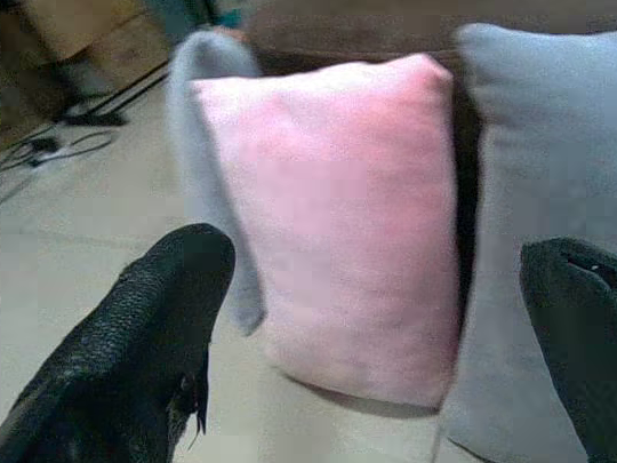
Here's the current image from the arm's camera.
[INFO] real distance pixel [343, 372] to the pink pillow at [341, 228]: 7.6 inches
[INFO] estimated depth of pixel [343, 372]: 20.5 inches
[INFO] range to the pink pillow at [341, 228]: 16.3 inches
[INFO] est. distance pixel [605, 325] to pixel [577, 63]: 10.1 inches
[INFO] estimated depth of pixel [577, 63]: 10.6 inches
